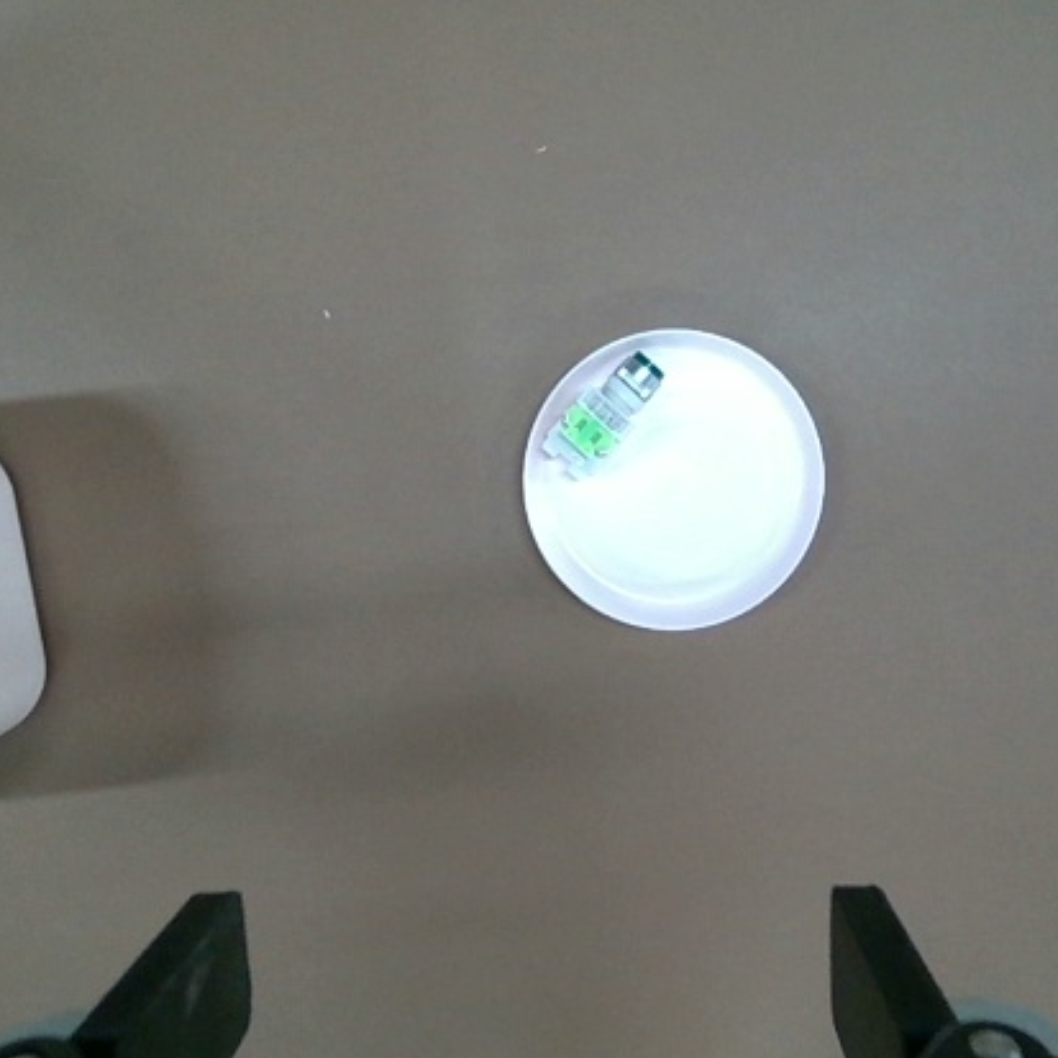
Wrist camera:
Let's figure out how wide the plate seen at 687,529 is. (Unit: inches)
It measures about 7.2in.
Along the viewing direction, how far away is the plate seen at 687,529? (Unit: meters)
0.621m or so.
